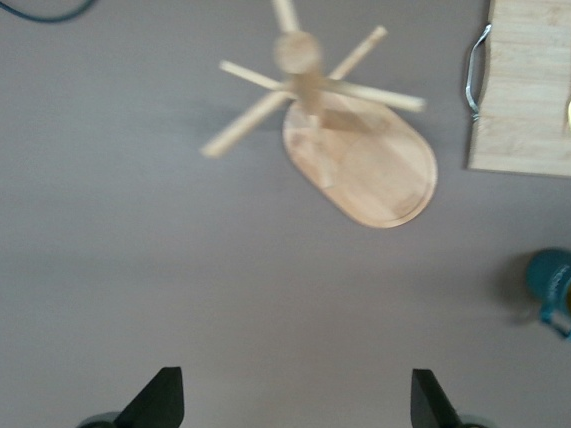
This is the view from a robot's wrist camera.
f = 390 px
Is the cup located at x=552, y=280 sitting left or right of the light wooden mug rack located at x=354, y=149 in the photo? Right
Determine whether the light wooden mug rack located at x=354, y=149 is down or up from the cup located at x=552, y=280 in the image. Up
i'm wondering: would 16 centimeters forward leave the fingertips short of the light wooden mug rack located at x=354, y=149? Yes
